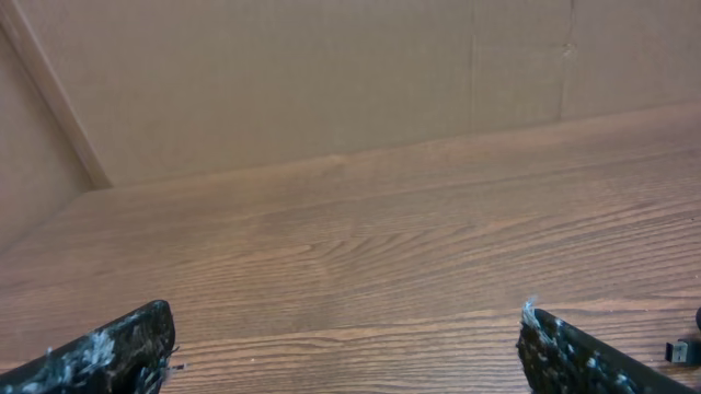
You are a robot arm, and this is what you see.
What is the depth value of the point at (481, 333)? Tell me briefly.

The point at (481, 333) sits about 27.5cm away.

Please tell me whether the point at (181, 37) or the point at (282, 356) is farther from the camera. Tell me briefly.

The farther one is the point at (181, 37).

How do the point at (302, 70) and the point at (619, 246) compare, which is closer to the camera? Tell me briefly.

Closer: the point at (619, 246)

distance the point at (481, 333) and the point at (619, 246)
Tell me briefly.

~16.7cm

What's the distance between the point at (338, 333) and the point at (302, 70)? Tell me briefly.

About 41.3cm apart.

